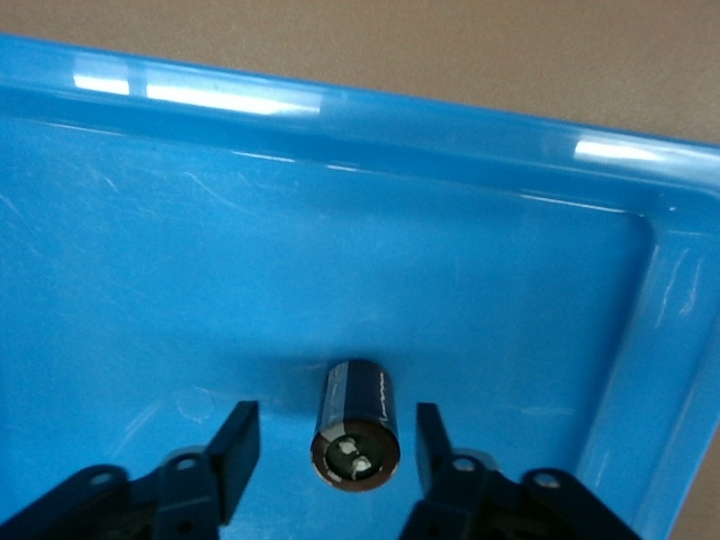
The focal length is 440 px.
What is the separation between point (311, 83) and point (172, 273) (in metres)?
0.093

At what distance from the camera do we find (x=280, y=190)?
0.162 m

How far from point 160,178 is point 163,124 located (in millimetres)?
22

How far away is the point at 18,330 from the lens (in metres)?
0.179

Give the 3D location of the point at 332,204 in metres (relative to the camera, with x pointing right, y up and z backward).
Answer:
(-0.012, 0.026, -0.163)

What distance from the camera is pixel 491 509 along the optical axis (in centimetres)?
10.4

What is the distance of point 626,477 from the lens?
17.6 centimetres

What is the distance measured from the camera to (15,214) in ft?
0.541

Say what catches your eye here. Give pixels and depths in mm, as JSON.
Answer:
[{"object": "blue tray", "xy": [339, 124], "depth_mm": 129}, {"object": "capacitor", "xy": [357, 425], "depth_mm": 140}]

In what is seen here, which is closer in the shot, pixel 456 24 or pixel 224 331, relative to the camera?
pixel 456 24

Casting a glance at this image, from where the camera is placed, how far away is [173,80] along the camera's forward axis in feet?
0.408

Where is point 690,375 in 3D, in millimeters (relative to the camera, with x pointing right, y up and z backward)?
(118, -36, -156)

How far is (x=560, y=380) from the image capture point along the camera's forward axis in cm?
18.3

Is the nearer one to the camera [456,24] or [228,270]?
[456,24]

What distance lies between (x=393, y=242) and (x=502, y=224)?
0.137 ft

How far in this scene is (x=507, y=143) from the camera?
0.129 meters

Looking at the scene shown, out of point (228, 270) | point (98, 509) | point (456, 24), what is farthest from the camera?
point (228, 270)
